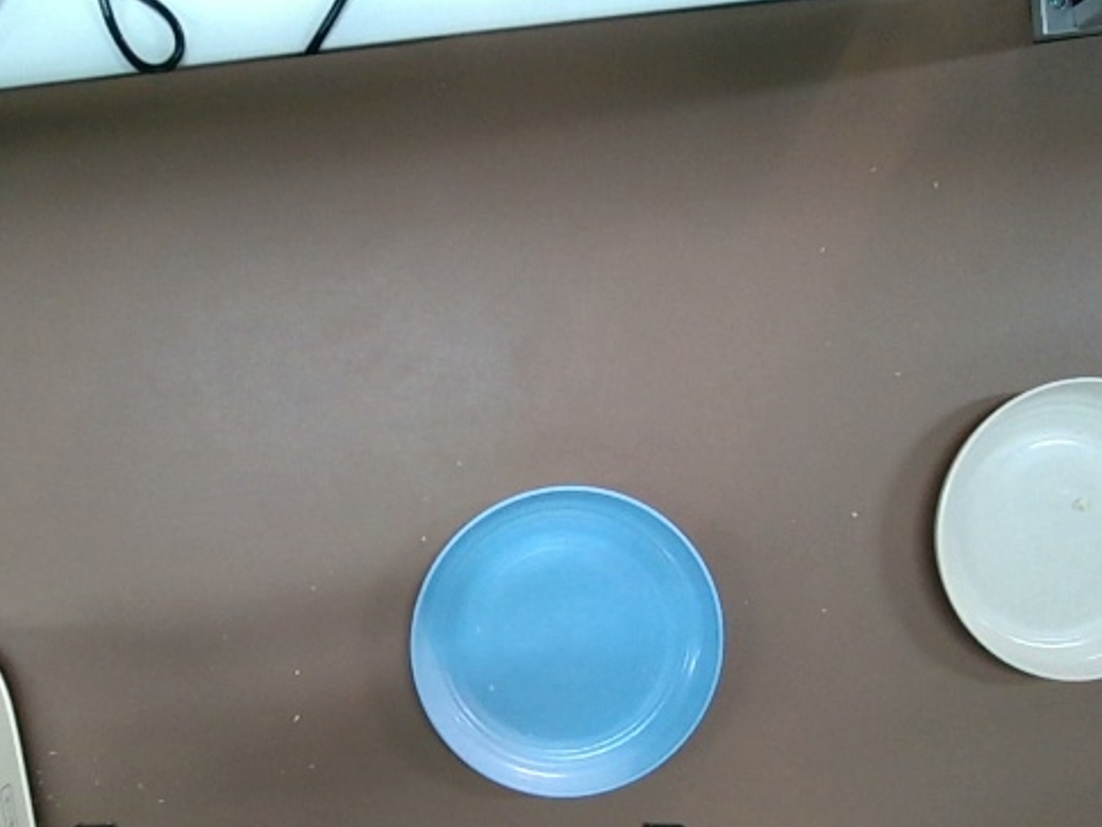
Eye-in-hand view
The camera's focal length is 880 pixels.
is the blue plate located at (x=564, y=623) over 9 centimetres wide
Yep.
